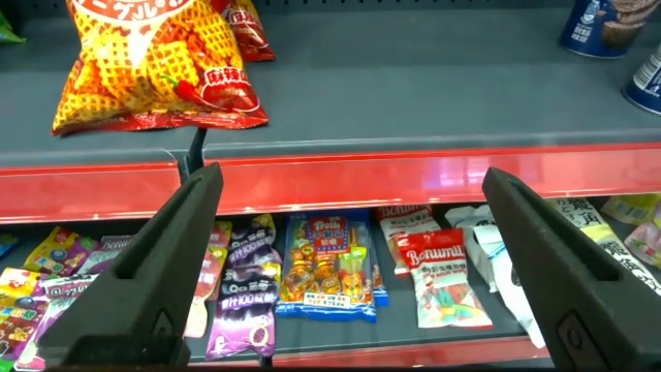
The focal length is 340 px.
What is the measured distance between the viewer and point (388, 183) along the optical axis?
0.241m

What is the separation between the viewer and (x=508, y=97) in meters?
0.296

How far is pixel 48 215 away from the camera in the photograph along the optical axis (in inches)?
9.53

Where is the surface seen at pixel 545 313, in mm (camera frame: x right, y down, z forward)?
(57, 33, 89)

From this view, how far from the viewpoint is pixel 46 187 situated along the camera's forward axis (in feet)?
0.769

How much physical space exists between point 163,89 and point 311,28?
238 millimetres

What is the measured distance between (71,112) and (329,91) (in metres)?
0.194

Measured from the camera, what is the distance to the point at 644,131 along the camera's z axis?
263 mm

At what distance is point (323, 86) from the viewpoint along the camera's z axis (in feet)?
0.994

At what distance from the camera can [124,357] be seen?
63 mm

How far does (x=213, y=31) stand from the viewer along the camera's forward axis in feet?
0.794

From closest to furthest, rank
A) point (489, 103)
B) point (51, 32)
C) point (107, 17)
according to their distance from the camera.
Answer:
point (107, 17), point (489, 103), point (51, 32)

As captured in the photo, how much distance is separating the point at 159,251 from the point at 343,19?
0.425m

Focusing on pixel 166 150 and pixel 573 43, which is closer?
pixel 166 150

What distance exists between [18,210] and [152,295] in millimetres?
250

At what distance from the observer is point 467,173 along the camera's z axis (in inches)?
9.56

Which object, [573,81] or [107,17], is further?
[573,81]

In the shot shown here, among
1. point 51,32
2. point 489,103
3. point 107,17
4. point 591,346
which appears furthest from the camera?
point 51,32

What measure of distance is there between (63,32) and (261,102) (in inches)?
12.12

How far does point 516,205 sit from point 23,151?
304 mm

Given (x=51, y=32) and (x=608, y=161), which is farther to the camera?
(x=51, y=32)

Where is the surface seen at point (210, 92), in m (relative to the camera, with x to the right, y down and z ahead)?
(-0.085, -0.070, 0.237)

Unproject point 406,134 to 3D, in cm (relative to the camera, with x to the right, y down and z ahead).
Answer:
(5.6, -4.1, 24.9)
